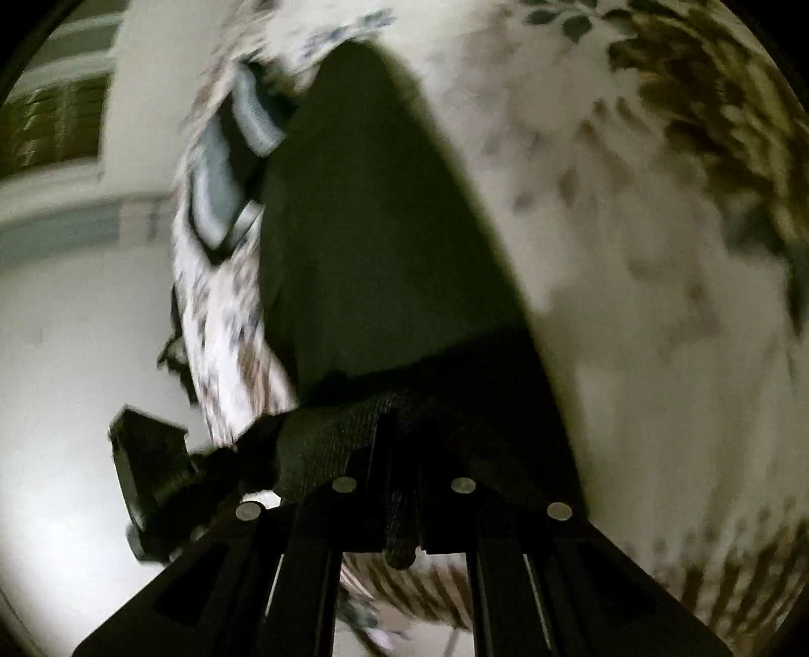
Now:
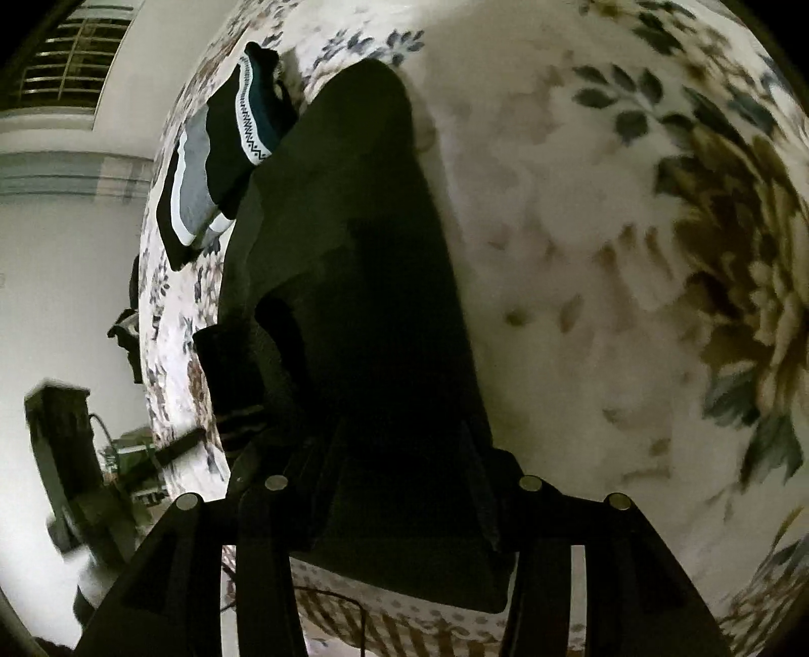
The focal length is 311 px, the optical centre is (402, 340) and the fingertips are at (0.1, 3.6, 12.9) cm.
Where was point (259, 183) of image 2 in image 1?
[275, 168]
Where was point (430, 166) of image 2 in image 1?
[419, 109]
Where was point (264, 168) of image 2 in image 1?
[275, 154]
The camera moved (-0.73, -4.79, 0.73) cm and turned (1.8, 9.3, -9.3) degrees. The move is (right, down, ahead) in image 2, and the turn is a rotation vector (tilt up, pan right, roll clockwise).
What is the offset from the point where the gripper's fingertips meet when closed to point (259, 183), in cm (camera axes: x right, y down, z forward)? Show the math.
Match in image 1: (275, 168)
Lens distortion: too large to triangulate
Depth ≈ 24.5 cm
Right of the camera ≈ -13.5 cm
Down from the camera ≈ -14.9 cm
Offset = (right, down, depth) - fingertips = (-13.5, -14.9, 24.5) - (0.1, 3.6, 12.9) = (-13.6, -18.5, 11.6) cm
Would the fingertips close on that exact spot? no
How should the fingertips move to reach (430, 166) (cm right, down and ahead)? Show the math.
Match in image 1: (419, 109)
Lens distortion: too large to triangulate
Depth ≈ 17.5 cm
Right of the camera ≈ 1.8 cm
Down from the camera ≈ -11.2 cm
Offset = (right, down, depth) - fingertips = (1.8, -11.2, 17.5) - (0.1, 3.6, 12.9) = (1.7, -14.8, 4.6) cm
Would the fingertips close on that exact spot? no
